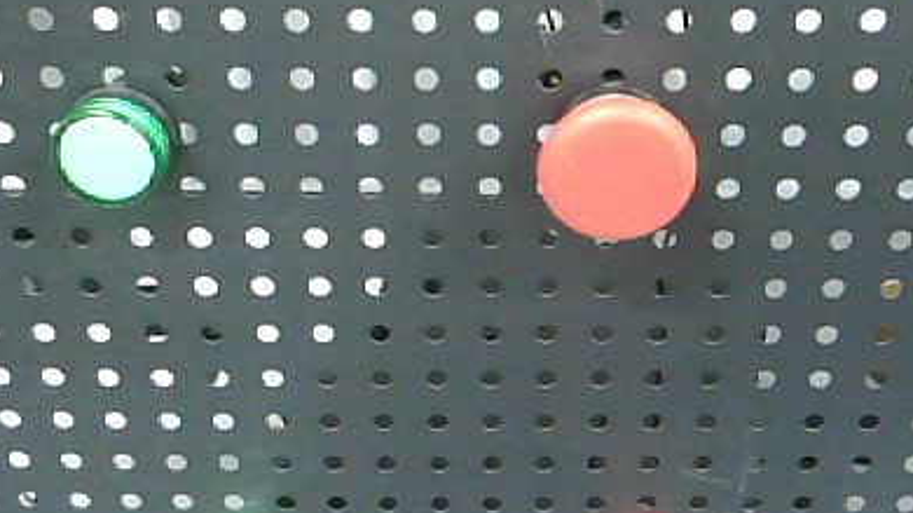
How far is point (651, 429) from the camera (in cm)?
34.2
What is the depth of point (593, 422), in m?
0.340
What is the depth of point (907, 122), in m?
0.297
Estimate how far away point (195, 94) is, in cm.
29.5
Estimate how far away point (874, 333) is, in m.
0.327
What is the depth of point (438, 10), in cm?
28.4
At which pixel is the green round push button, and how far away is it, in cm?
(106, 148), 28.7 cm
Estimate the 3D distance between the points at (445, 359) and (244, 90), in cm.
9.7
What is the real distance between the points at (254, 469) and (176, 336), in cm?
5.2
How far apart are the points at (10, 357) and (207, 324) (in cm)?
6.1
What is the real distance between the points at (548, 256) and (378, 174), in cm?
5.2
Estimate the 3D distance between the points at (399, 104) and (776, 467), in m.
0.162
